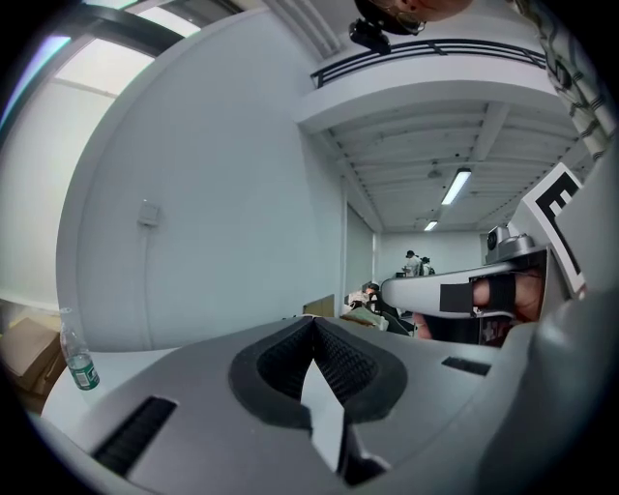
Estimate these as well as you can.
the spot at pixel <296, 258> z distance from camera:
45 in.
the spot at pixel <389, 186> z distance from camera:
98 in.
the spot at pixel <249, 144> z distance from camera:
29 in.
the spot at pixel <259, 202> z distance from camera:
33 in.
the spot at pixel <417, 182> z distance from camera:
86 in.
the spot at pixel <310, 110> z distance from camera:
40 in.
